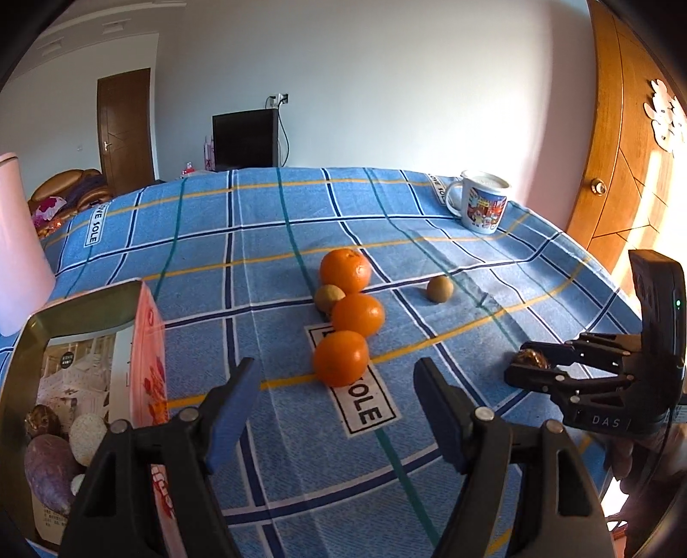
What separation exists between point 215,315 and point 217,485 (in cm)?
13.8

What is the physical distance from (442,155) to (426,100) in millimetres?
278

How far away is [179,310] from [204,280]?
0.046m

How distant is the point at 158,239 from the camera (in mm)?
290

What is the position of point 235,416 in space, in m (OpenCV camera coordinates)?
(-0.036, 0.044, 0.082)

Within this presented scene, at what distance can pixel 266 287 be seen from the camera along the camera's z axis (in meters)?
0.238

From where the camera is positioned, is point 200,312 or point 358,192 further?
point 358,192

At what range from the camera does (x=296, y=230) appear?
334 millimetres

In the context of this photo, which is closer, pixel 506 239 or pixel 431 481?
pixel 431 481

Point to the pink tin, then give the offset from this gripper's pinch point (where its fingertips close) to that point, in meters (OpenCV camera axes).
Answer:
[148, 344], offset (-0.121, -0.002, 0.006)

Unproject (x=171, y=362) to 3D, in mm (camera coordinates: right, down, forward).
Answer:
(-122, 51, 163)

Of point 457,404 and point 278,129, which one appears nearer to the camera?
point 457,404

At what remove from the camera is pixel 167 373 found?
0.511 feet

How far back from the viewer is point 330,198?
1.263 feet

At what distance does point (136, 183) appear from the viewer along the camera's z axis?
294.1cm

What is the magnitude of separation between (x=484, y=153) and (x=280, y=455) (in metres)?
1.224

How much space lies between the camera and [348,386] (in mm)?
164

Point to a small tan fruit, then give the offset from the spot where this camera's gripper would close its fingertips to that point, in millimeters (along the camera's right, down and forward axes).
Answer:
[329,297], offset (-5, -32, 78)

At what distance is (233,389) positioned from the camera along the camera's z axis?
0.285 feet
